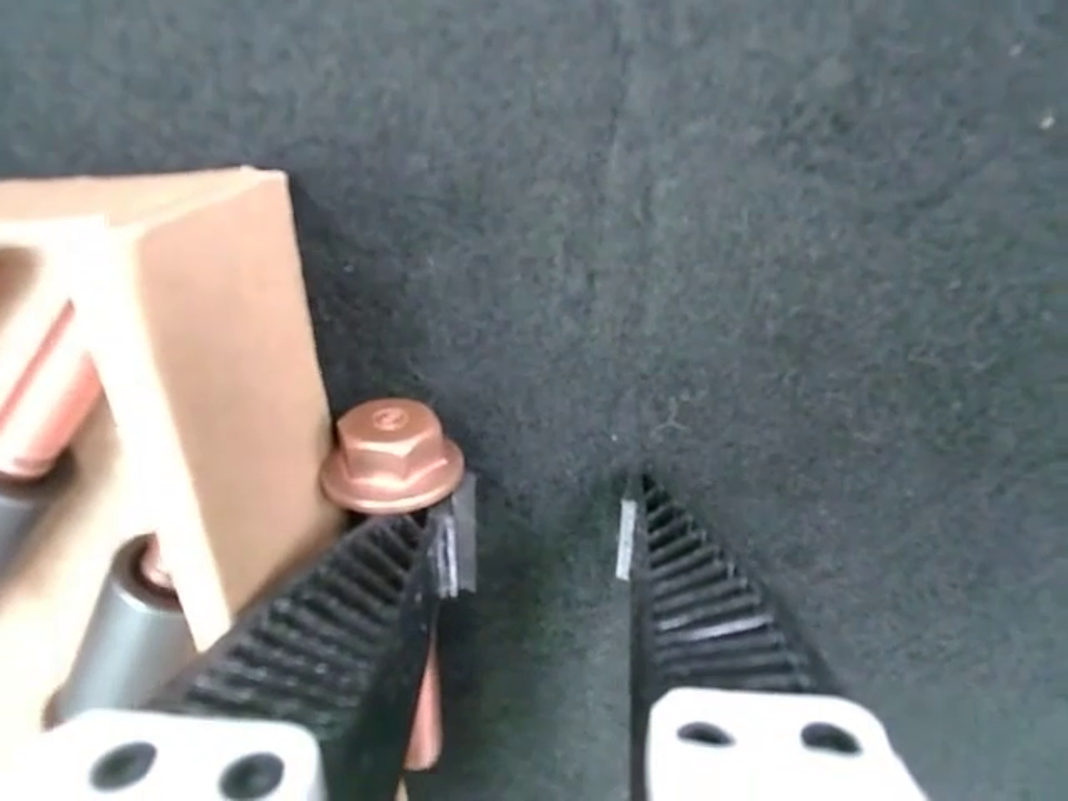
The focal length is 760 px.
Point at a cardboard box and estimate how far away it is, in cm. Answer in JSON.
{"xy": [219, 369], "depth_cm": 10.4}
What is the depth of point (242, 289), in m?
0.108
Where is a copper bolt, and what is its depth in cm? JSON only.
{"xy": [392, 456], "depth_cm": 11.9}
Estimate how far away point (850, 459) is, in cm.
13.3
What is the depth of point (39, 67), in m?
0.114
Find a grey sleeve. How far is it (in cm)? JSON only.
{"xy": [109, 641], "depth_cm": 12.5}
